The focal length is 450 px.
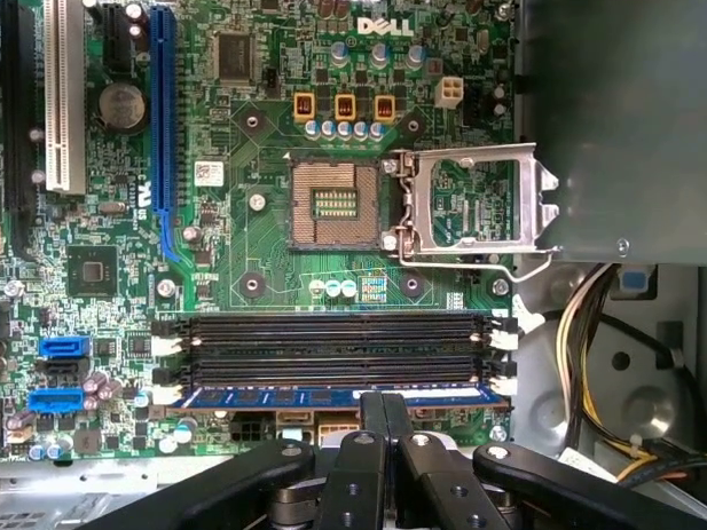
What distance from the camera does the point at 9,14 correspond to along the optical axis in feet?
0.628

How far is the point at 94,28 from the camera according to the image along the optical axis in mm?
197

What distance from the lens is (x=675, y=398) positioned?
0.239 m

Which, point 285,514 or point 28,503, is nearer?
point 285,514

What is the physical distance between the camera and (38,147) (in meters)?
0.195

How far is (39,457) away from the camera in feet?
0.662

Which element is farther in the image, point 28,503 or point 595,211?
point 28,503

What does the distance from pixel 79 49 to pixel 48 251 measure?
0.295 feet

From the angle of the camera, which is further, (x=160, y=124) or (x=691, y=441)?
(x=691, y=441)

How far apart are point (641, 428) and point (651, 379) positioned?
2.7cm

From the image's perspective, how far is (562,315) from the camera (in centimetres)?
22.4

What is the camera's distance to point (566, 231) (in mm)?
187

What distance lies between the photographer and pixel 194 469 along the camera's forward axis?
21.6 cm

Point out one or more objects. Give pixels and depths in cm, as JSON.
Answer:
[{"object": "motherboard", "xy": [246, 239], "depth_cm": 20.9}, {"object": "ram", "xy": [270, 396], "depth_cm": 19.4}, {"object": "open CPU socket", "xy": [336, 202], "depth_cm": 21.1}]

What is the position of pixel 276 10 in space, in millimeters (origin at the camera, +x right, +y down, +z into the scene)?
(-35, -117, 207)

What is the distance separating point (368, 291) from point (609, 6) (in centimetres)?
14.5

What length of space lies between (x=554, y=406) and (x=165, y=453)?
19.4cm

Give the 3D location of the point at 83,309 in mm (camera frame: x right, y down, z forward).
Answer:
(-123, 20, 204)
